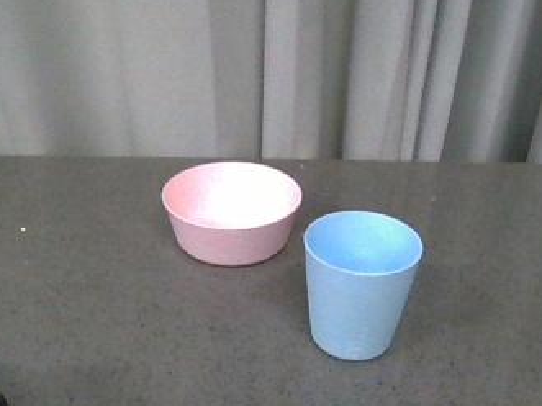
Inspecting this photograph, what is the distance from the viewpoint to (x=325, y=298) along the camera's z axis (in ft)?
1.407

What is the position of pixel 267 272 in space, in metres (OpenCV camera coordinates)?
(-0.003, 0.059, 0.547)

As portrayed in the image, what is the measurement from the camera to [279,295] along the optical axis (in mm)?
519

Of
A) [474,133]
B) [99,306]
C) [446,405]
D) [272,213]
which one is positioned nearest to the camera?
[446,405]

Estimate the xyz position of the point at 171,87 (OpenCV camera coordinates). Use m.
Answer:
(-0.108, -0.123, 0.710)

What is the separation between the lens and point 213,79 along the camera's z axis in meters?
0.696

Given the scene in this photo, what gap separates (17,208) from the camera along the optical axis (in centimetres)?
63.4

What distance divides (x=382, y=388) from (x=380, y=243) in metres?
0.103

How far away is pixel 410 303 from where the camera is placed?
0.518 meters

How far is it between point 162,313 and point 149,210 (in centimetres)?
16.8

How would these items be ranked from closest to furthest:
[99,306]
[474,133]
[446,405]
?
[446,405] < [99,306] < [474,133]

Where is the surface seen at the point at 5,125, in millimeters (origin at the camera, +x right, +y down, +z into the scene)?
(-301, -88, 729)

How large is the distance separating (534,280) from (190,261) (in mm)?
289

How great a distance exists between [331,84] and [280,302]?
30.3cm

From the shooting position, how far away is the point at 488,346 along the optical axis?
47.5 centimetres

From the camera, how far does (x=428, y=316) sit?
50.4 cm

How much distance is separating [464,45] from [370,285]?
380mm

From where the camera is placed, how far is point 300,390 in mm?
426

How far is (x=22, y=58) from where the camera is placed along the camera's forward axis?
69.5 centimetres

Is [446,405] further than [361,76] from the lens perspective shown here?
No

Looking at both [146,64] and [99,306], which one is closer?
[99,306]

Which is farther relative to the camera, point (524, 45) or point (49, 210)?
point (524, 45)

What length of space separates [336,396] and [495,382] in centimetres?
11.0
